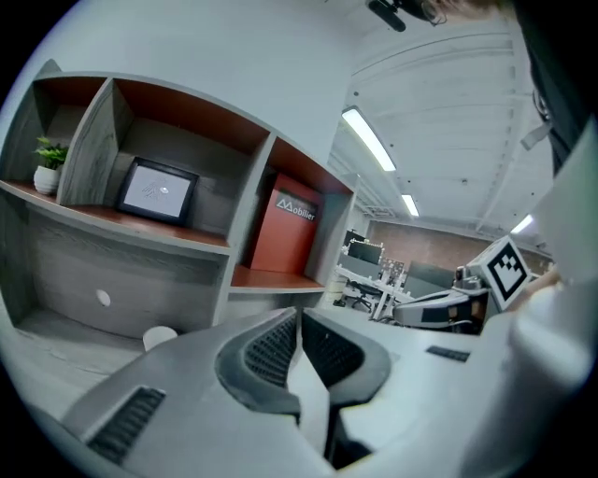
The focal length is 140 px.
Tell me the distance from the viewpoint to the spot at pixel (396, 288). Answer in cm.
169.3 cm
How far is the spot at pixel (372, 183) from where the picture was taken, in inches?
120.0 in
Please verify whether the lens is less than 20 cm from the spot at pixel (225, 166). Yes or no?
no
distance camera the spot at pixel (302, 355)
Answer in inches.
15.8 in
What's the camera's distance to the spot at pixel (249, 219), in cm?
34.0 cm
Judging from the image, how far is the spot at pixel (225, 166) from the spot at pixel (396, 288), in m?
2.258 m
